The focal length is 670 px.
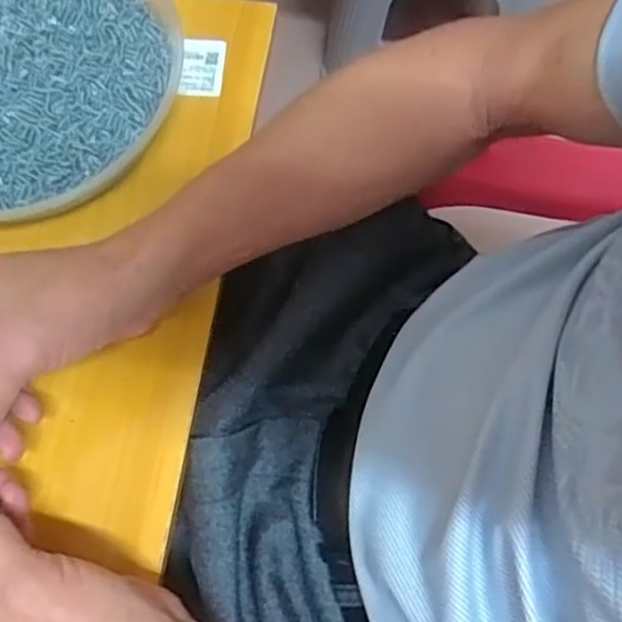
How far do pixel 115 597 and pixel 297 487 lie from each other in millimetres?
127

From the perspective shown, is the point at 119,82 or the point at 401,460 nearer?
the point at 401,460

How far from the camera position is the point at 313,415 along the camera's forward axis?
408 millimetres

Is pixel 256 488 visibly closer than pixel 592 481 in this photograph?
No

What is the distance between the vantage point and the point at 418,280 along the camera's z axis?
1.516 ft

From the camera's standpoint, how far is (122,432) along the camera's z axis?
1.262 feet

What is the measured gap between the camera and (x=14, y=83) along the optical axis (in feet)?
1.426

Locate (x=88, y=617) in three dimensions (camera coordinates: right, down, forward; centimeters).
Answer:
(-9.2, 12.6, 28.4)

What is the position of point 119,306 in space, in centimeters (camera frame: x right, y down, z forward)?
(-9.0, -0.3, 31.1)

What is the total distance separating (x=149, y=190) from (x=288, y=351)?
14.3 centimetres

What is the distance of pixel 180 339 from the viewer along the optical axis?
0.393 meters

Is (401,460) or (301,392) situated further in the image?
(301,392)

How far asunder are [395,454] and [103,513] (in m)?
0.160

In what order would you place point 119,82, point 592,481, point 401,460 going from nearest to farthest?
point 592,481
point 401,460
point 119,82

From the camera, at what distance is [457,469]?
329 millimetres

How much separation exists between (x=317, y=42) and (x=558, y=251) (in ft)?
2.683

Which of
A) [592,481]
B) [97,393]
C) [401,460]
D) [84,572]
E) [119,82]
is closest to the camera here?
[592,481]

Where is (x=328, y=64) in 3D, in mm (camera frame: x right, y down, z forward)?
(27, -390, 1042)

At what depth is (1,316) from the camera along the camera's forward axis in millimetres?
295

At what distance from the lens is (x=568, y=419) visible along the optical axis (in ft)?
0.940

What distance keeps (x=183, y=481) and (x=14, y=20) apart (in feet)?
1.107

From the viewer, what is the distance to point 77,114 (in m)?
0.430

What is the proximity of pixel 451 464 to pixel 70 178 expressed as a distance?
28.2 centimetres
